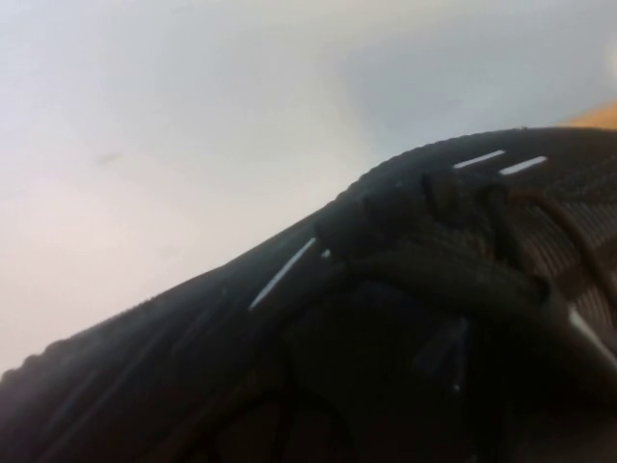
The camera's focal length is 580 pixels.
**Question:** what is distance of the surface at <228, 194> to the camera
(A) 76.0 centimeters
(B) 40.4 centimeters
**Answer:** (B)

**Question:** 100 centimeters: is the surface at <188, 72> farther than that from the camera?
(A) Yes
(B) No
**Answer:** (B)

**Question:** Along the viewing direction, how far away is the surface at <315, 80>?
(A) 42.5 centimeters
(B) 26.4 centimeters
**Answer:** (A)

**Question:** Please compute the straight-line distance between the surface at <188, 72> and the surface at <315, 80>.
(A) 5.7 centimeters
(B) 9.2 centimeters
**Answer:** (B)

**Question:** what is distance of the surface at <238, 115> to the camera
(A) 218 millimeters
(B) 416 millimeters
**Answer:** (B)

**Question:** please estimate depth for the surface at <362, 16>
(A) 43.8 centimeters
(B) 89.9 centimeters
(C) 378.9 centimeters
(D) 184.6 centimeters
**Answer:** (A)

